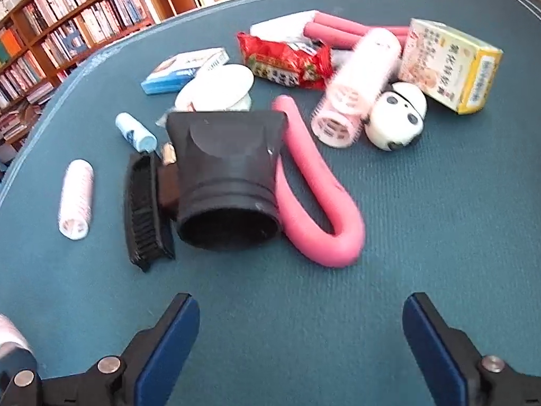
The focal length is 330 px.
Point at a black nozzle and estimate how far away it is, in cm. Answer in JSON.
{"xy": [228, 152], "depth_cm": 13.7}
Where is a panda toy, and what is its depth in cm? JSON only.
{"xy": [396, 118], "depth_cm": 14.9}
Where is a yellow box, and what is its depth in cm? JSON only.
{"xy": [452, 66], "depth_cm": 14.8}
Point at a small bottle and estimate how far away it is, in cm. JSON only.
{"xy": [128, 126], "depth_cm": 23.6}
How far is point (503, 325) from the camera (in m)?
0.10
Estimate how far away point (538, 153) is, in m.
0.14
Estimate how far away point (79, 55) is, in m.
1.33
